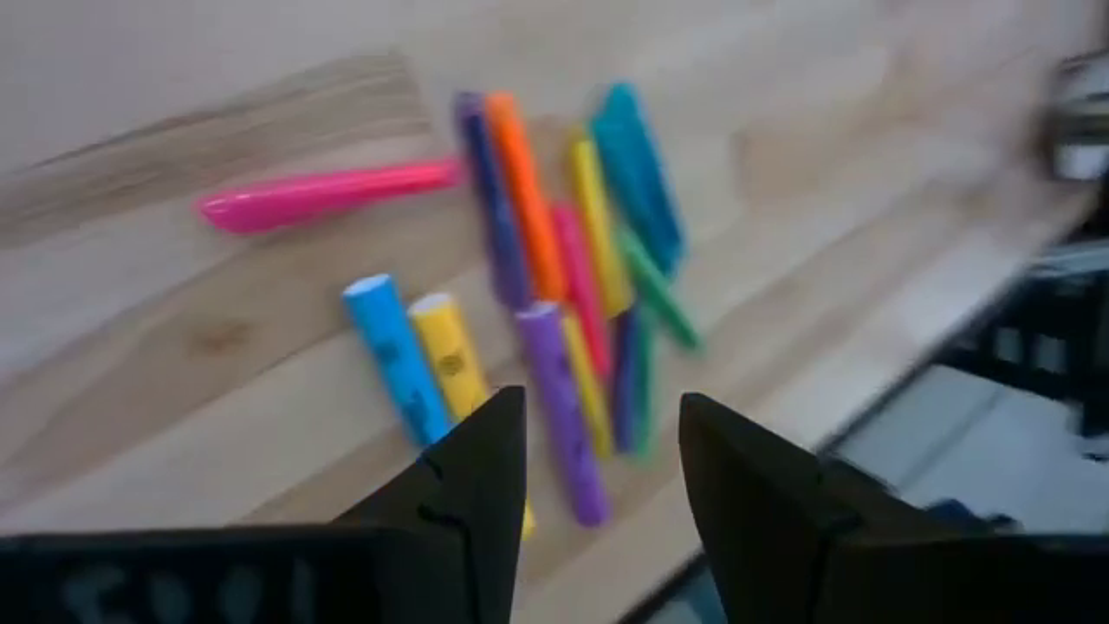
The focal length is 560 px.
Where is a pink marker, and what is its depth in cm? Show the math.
Position in the image: (330, 191)
Endpoints: (209, 220), (460, 159)
Size in pixels = sqrt((460 - 209)**2 + (220 - 159)**2) = 258 px
Physical size ~ 8.6 cm
Distance from the camera = focal length * physical size / size in pixels = 560 * 8.6 / 258 = 18.7 cm
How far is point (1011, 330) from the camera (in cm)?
62.3
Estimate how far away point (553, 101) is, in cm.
22.6
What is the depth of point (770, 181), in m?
0.30
